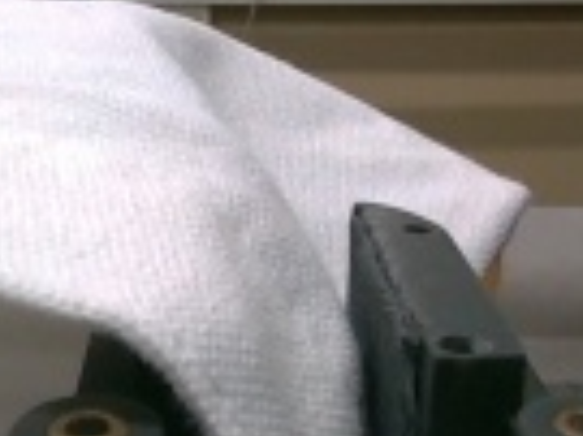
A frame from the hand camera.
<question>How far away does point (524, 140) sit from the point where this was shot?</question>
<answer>Depth: 1.66 metres.</answer>
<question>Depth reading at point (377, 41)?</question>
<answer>1.59 metres.</answer>
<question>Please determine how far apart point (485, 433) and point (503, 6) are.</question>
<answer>My estimate is 1.57 metres.</answer>
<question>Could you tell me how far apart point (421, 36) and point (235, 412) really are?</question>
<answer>It's about 1.56 metres.</answer>
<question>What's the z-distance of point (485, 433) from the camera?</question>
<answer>Estimated at 0.08 metres.</answer>
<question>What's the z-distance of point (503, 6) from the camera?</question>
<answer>Maybe 1.57 metres.</answer>
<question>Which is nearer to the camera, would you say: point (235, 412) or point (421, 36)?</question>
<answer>Point (235, 412) is the nearer one.</answer>
